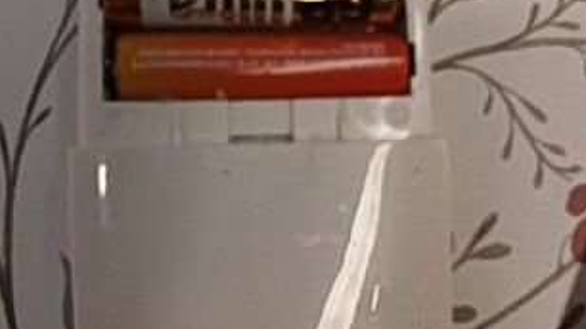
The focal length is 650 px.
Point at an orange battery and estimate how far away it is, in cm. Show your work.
Pixel: (156, 67)
Endpoints: (113, 66), (410, 66)
Span in pixels = 410 − 113 = 297 px
Actual span ≈ 4.3 cm
Distance from the camera = focal length × actual span / span in pixels = 650 × 4.3 / 297 = 9.4 cm
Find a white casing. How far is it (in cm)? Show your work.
Pixel: (259, 249)
Endpoints: (71, 230), (449, 230)
Span in pixels = 449 − 71 = 378 px
Actual span ≈ 5.3 cm
Distance from the camera = focal length × actual span / span in pixels = 650 × 5.3 / 378 = 9.1 cm
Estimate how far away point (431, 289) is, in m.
0.087
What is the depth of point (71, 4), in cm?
11.8
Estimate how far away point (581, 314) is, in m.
0.098
